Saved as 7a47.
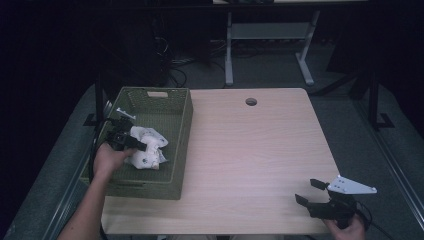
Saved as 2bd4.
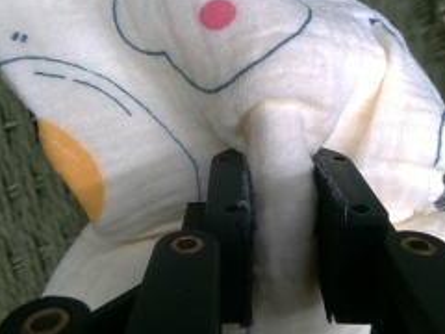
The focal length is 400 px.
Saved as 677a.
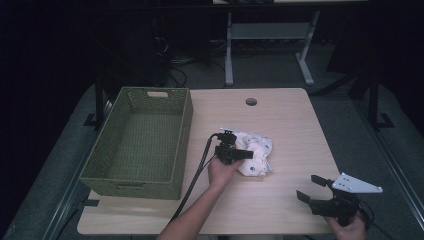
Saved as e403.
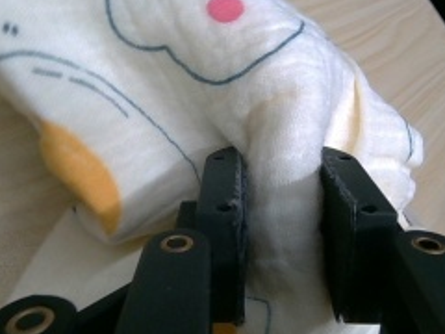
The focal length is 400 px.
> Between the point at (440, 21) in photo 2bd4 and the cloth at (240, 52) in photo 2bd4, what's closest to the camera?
The cloth at (240, 52) in photo 2bd4.
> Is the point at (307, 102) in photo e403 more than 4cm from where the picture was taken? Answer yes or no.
Yes.
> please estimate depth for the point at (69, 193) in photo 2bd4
16.7cm.
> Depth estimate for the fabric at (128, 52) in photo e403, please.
Roughly 10.5cm.
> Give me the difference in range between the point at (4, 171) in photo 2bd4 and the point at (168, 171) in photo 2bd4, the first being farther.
The point at (4, 171) in photo 2bd4 is 5.7cm farther back.
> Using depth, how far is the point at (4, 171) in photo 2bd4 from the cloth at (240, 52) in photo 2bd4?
About 11.8cm.
